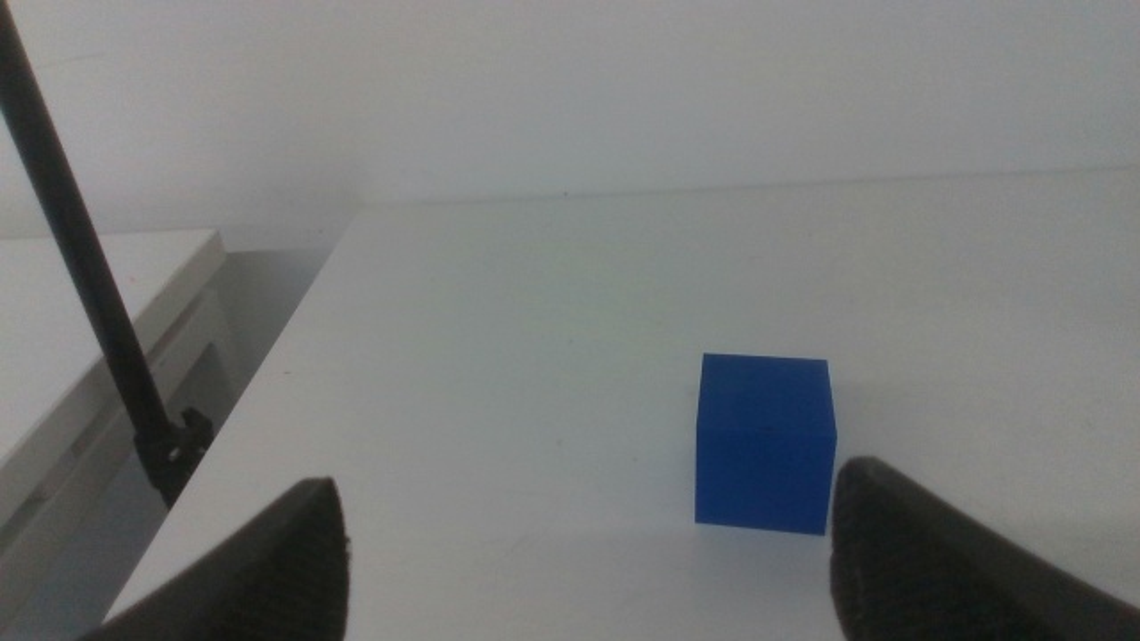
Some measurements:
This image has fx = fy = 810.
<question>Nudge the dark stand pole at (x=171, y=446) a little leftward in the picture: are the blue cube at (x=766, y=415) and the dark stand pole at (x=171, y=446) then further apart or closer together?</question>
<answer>further apart</answer>
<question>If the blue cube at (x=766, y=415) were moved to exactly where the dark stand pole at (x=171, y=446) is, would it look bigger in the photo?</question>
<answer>no</answer>
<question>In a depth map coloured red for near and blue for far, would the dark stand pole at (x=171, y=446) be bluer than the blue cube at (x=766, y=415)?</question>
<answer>yes</answer>
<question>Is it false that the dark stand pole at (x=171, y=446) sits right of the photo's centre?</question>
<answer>yes</answer>
